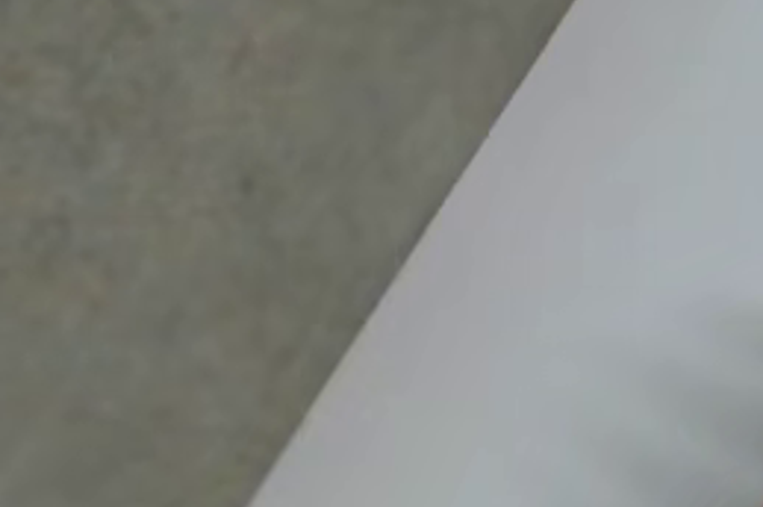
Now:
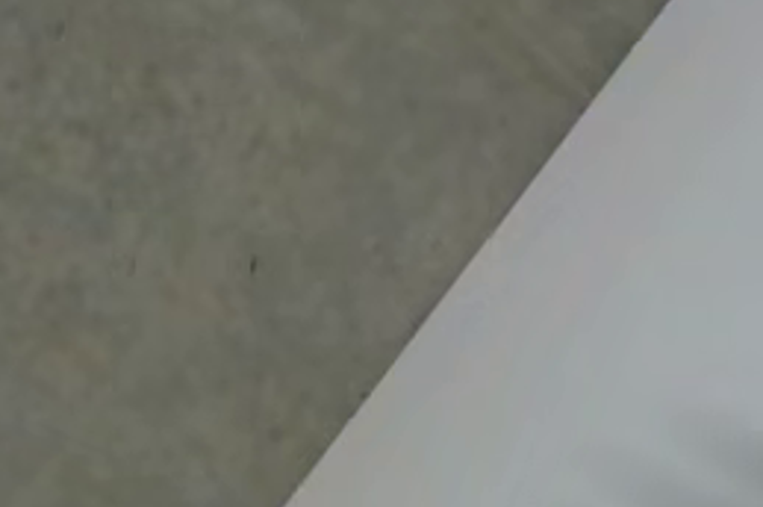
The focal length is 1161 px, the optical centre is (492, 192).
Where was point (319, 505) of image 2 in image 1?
[334, 420]
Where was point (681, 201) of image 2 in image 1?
[686, 72]
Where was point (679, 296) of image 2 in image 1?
[690, 168]
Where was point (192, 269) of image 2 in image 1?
[183, 190]
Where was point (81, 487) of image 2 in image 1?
[89, 421]
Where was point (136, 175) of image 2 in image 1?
[115, 95]
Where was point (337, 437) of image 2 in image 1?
[347, 352]
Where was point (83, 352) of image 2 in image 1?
[78, 283]
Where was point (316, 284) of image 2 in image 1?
[313, 196]
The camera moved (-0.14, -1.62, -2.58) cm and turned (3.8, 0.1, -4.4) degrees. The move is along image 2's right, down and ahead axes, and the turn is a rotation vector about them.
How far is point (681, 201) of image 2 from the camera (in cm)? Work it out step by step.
Match in image 1: (686, 72)
Lens distortion: small
Without the rotation = (686, 72) rotated by (-3.8, -0.1, 4.4) degrees = (689, 164)
Disparity in y = 164 - 201 = -37 px
Pixels from centre = 164 - 192 = -28 px
Depth = (focal length * move down - pixels from centre * move ahead) / disparity = (1161 * (-1.62) - (-28) * (-2.58)) / (-37) = (-1880.82 - 72.24) / (-37) = -1953.06 / (-37) = 52.8 cm
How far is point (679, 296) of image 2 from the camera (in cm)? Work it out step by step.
Match in image 1: (690, 168)
Lens distortion: small
Without the rotation = (690, 168) rotated by (-3.8, -0.1, 4.4) degrees = (686, 260)
Disparity in y = 260 - 296 = -36 px
Pixels from centre = 260 - 192 = 68 px
Depth = (focal length * move down - pixels from centre * move ahead) / disparity = (1161 * (-1.62) - 68 * (-2.58)) / (-36) = (-1880.82 - (-175.44)) / (-36) = -1705.38 / (-36) = 47.4 cm
